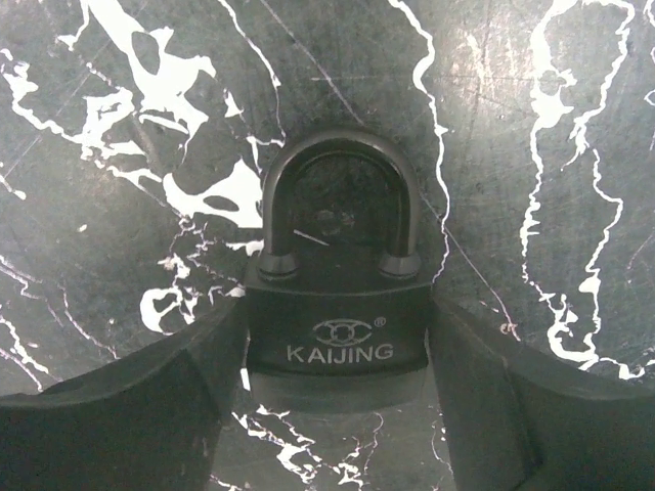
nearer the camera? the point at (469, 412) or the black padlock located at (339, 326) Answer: point at (469, 412)
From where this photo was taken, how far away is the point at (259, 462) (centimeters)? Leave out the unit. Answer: 21.2
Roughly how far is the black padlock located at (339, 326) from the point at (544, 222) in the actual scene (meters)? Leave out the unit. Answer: 0.072
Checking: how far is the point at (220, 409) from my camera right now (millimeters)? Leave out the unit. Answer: 120
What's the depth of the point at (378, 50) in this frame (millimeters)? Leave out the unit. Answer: 107
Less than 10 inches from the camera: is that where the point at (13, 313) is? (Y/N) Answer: Y
